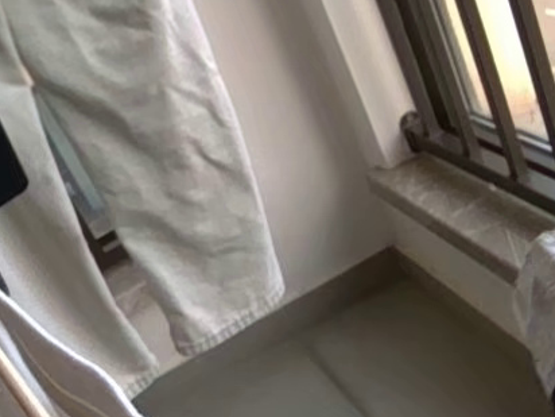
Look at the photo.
- Camera-wise, the spot at pixel <322, 263> or the spot at pixel <80, 203>, which is closer?
- The spot at pixel <80, 203> is nearer the lens.
- Which one's further back, the spot at pixel <154, 195> or the spot at pixel <418, 246>?
- It would be the spot at pixel <418, 246>.
- Depth check: is the spot at pixel <429, 169> in front of the spot at pixel <22, 228> from the camera's point of view? Return a boolean.
- false
- the depth at the spot at pixel <408, 344>?
- It's about 5.2 feet away.
